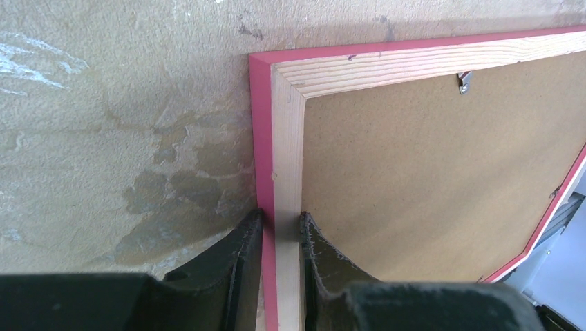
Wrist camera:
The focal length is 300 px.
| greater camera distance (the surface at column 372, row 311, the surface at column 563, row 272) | The surface at column 563, row 272 |
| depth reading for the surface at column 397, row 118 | 15.5 cm |
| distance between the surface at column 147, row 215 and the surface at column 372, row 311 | 11.3 cm |
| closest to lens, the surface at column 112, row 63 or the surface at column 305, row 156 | The surface at column 112, row 63 |
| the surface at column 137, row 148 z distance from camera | 10.7 cm |
